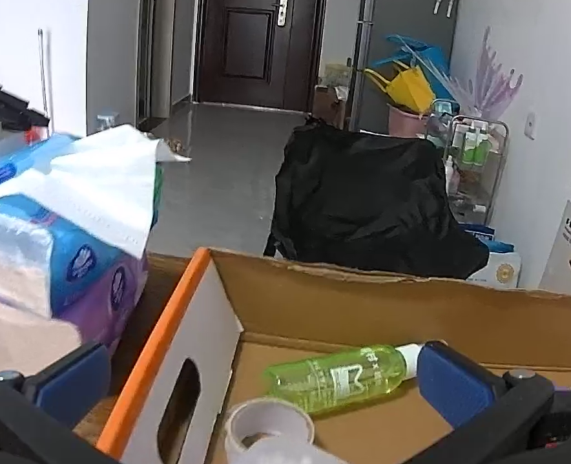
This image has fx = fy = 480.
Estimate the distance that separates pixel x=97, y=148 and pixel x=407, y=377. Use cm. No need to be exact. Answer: 25 centimetres
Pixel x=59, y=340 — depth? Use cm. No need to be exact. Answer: 24 centimetres
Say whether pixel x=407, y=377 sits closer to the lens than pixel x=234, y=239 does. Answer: yes
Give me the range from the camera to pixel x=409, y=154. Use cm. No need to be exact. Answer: 137 centimetres
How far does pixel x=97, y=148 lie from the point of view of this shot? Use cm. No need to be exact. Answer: 29 centimetres
